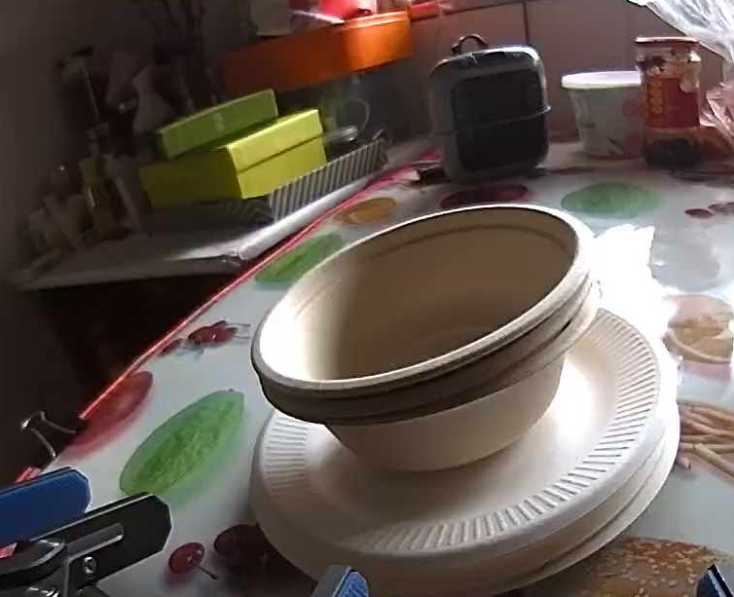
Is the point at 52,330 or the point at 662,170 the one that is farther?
the point at 52,330

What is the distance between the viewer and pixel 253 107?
730mm

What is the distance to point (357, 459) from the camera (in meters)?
0.23

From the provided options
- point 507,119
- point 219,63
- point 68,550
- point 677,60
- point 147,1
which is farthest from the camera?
point 147,1

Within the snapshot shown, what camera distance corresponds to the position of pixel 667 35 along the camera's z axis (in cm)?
72.0

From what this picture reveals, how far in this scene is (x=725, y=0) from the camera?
0.51 m

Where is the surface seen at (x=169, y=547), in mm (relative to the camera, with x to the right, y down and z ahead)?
(-95, 106, 247)

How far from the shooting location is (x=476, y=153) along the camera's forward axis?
0.59 metres

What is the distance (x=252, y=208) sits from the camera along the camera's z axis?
2.341 ft

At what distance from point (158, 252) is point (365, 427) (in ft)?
2.21

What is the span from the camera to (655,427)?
7.04 inches

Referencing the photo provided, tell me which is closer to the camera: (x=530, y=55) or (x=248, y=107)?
(x=530, y=55)

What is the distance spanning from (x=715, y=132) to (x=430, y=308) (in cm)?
44.4

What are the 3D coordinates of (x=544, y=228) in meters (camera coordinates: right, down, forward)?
(0.070, -0.030, 0.235)

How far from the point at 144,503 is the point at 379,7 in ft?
3.10

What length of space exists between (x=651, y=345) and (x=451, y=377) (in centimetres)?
10.5

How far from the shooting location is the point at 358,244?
277mm

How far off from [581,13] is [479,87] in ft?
1.20

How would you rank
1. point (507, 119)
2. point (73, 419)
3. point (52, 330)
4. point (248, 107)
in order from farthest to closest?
point (52, 330)
point (248, 107)
point (507, 119)
point (73, 419)

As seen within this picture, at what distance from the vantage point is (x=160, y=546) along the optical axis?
0.17 metres

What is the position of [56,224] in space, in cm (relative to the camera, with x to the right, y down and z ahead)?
(-61.4, -16.8, 105.9)

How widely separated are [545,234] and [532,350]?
0.08 meters

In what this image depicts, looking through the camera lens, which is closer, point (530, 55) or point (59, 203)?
point (530, 55)
